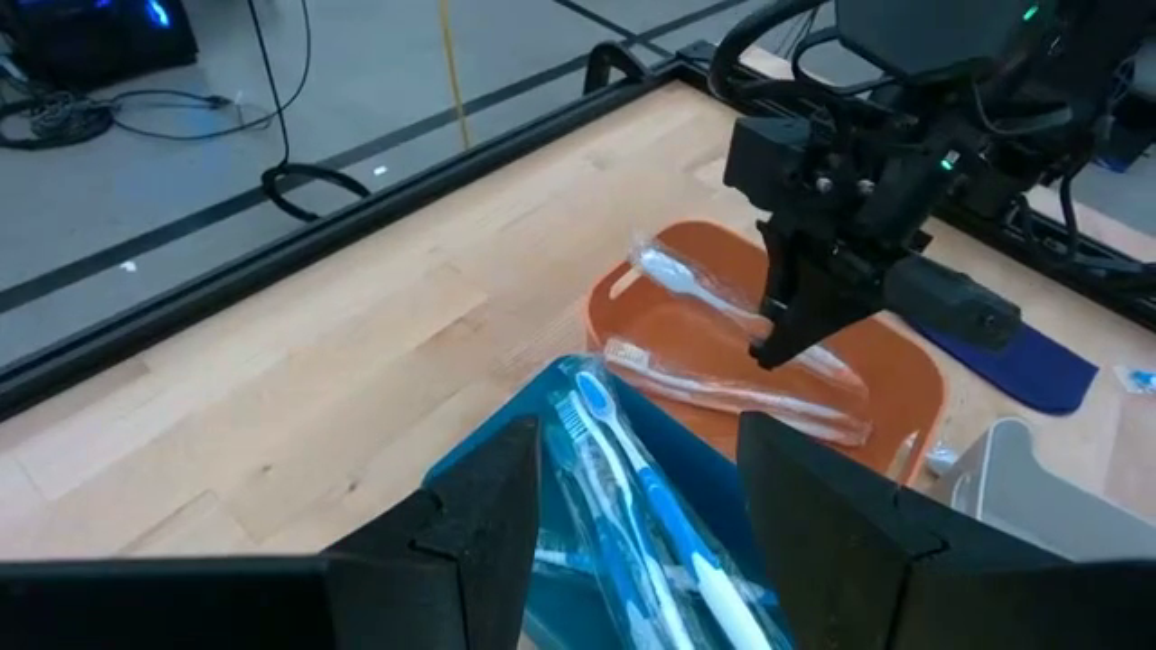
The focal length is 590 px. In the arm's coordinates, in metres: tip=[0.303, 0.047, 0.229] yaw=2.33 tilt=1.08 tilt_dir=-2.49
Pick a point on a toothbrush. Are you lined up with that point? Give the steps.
Toothbrush: at (719, 594)
Spot straight below the gripper: below the picture
Offset right in the picture ≈ 0.081 m
Offset up in the picture ≈ 0.023 m
Picture right, in the arm's axes = (cos(yaw), sin(yaw)) = (cos(2.33), sin(2.33)) = (-0.688, 0.725)
Picture up, in the arm's axes = (-sin(yaw), cos(yaw)) = (-0.725, -0.688)
Move = offset right · picture right + offset up · picture up = 0.081 · (-0.688, 0.725) + 0.023 · (-0.725, -0.688) = (-0.072, 0.043) m
New position = tip + move = (0.303, 0.047) + (-0.072, 0.043) = (0.231, 0.090) m
Length of the move = √((-0.072)² + 0.043²) = 0.084 m
Lined up (within 0.02 m)? 0.084 ≥ 0.02, so no
